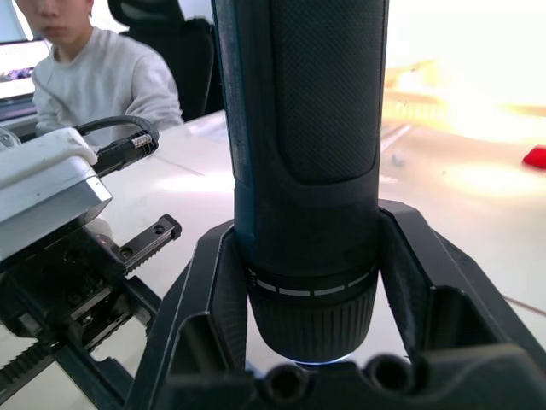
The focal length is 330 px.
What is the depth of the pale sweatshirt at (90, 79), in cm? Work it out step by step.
Physical size ≈ 38.0 cm
Edges: (34, 82), (172, 77)
Apparent size = √((172 − 34)² + (82 − 77)²) = 138 px
Depth = focal length × physical size / apparent size = 330 × 38.0 / 138 = 90.9 cm
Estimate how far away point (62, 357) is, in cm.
12.6
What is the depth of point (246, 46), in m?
0.06
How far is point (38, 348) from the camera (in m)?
0.12
